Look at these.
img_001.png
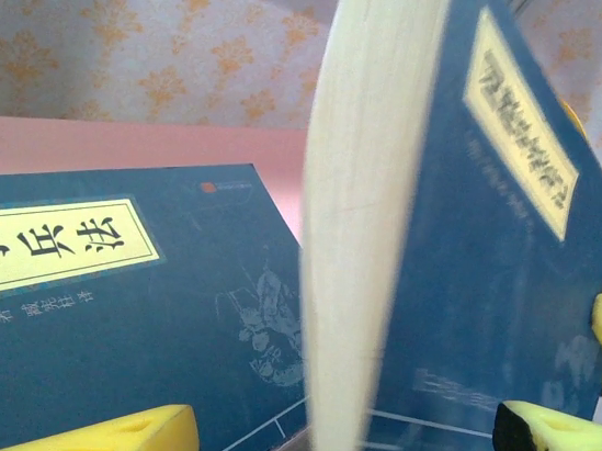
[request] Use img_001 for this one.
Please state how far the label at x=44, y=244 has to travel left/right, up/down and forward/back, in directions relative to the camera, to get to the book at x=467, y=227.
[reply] right 0.136 metres / up 0.002 metres / back 0.041 metres
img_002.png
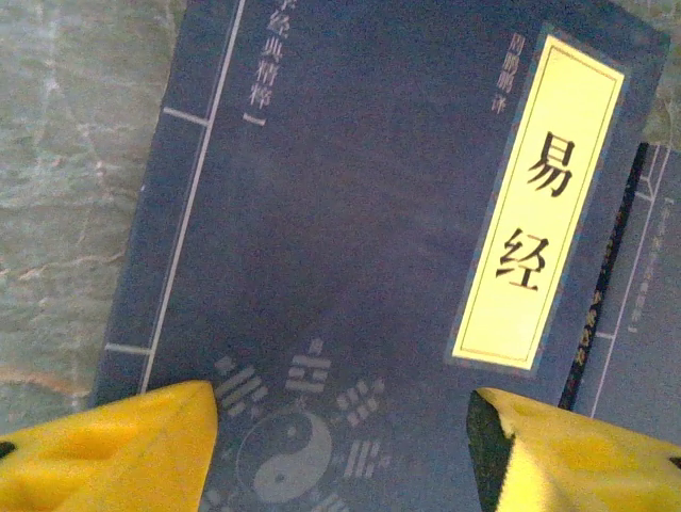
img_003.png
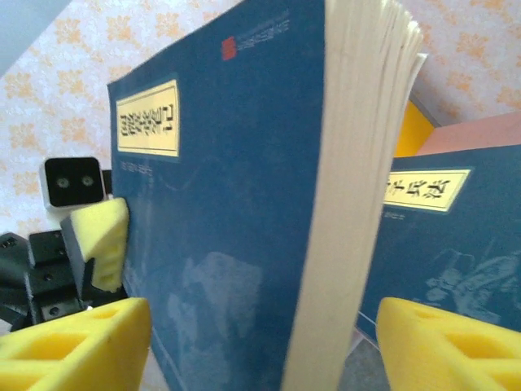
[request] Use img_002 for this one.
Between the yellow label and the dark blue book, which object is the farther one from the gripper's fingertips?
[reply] the yellow label
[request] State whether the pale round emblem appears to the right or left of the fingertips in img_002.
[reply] left
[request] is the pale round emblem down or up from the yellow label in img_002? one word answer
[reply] down
